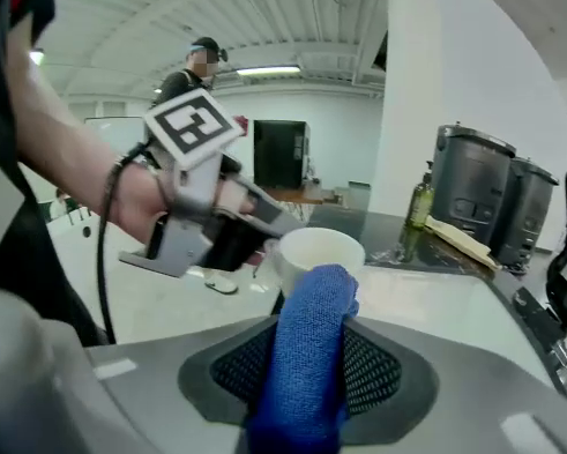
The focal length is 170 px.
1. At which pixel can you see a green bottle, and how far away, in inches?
(418,202), 14.5 inches
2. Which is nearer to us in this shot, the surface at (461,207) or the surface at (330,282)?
The surface at (330,282) is closest.
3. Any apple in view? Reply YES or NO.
NO
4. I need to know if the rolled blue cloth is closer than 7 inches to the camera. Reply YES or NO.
YES
